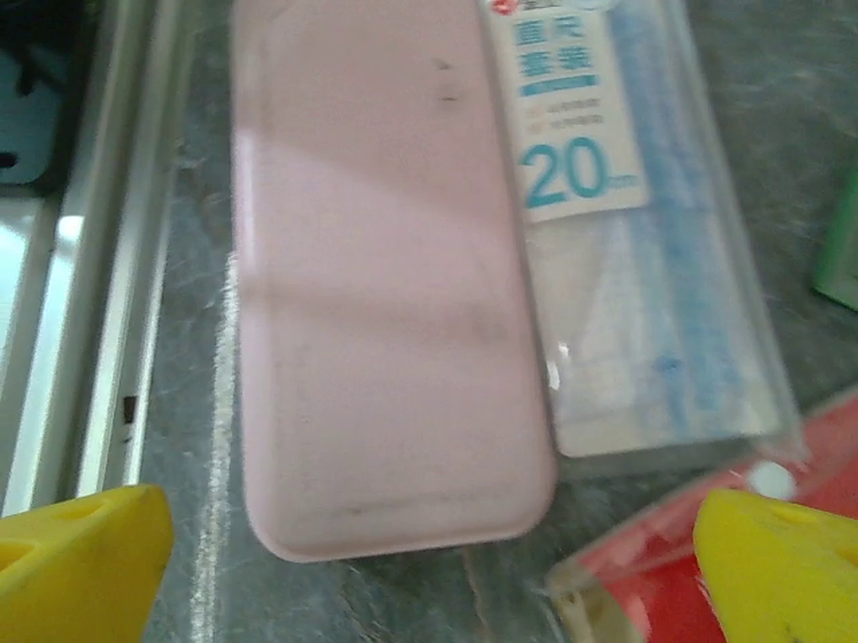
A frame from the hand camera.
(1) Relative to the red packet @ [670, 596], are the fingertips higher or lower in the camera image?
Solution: The fingertips are higher in the camera image.
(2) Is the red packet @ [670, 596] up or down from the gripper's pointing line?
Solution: Shift down.
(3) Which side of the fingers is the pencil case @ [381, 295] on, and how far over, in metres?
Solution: Looks like 0.017 m left.
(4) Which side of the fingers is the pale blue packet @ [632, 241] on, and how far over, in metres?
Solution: Looks like 0.071 m right.
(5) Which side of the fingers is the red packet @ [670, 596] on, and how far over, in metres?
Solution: Looks like 0.073 m right.
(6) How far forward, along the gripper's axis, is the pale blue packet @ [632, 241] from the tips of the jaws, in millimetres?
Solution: 114 mm or so.
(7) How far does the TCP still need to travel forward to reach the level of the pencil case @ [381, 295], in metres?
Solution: Still 0.083 m.
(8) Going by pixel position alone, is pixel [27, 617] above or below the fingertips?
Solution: Pixel [27, 617] appears below the fingertips in the photo.
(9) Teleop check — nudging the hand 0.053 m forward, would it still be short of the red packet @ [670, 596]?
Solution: no
